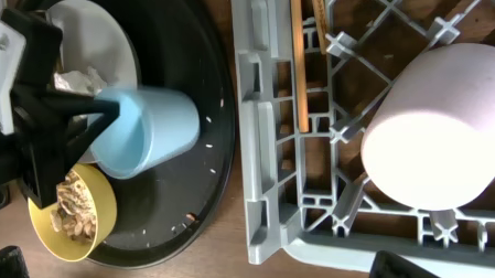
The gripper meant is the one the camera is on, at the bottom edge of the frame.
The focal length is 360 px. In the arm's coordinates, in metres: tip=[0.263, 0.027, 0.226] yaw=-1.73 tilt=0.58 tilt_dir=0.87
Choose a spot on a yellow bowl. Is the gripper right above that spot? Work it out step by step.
Yellow bowl: pixel (71, 250)
Spot straight below the gripper: (334, 146)
Error right in the image ≈ -0.291 m
Error up in the image ≈ -0.152 m
Image right, in the arm's axes = (cos(yaw), sin(yaw)) = (cos(-1.73), sin(-1.73)) = (-0.159, -0.987)
Image up, in the arm's axes = (-sin(yaw), cos(yaw)) = (0.987, -0.159)
Move = error right × image right + error up × image up = -0.291 × (-0.159, -0.987) + (-0.152) × (0.987, -0.159) = (-0.104, 0.311) m
Goal = tip + move = (0.263, 0.027) + (-0.104, 0.311) = (0.159, 0.338) m
Distance to move = √((-0.104)² + 0.311²) = 0.328 m
Lined up (within 0.02 m)? 0.328 ≥ 0.02, so no
